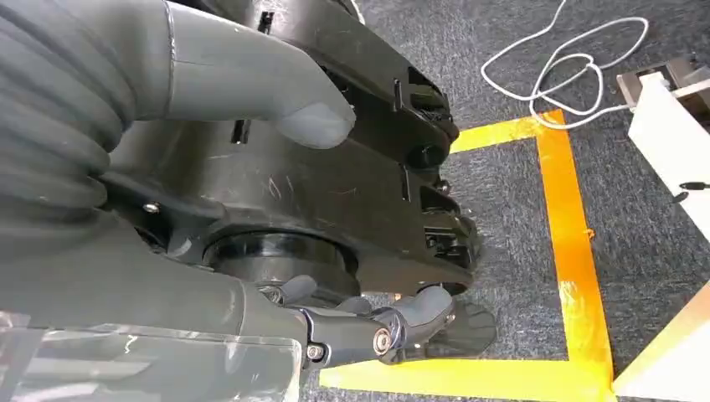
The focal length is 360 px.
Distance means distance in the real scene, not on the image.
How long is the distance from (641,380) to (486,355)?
0.286 meters

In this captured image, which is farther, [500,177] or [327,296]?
[500,177]

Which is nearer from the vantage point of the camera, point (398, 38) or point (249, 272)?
point (249, 272)

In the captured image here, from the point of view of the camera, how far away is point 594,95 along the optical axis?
0.759 m

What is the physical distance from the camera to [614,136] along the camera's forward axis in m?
0.704

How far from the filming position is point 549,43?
0.869 metres

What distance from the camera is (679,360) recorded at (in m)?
0.244

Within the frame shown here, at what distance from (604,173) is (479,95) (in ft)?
1.115

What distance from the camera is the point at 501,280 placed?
674mm

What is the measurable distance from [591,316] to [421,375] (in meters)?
0.304

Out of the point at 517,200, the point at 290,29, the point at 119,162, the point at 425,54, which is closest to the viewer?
the point at 119,162

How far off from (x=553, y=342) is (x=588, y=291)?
0.339 ft

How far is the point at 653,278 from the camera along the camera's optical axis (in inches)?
22.62

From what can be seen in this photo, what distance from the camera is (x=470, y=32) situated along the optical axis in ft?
3.286

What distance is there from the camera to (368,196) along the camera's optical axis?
0.273 meters

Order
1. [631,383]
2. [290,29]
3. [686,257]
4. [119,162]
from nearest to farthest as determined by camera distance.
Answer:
[119,162], [290,29], [631,383], [686,257]

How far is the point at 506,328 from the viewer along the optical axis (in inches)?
24.96

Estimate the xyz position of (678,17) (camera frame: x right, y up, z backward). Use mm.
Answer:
(680, 393, -758)

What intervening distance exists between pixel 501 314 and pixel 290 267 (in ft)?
1.804

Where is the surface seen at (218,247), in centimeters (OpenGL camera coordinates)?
(-9.0, -2.9, -23.6)

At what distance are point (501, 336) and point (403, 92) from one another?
47.8 centimetres

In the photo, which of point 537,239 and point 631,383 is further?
point 537,239

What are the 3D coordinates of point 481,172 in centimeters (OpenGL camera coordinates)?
(27.6, 6.9, -79.2)
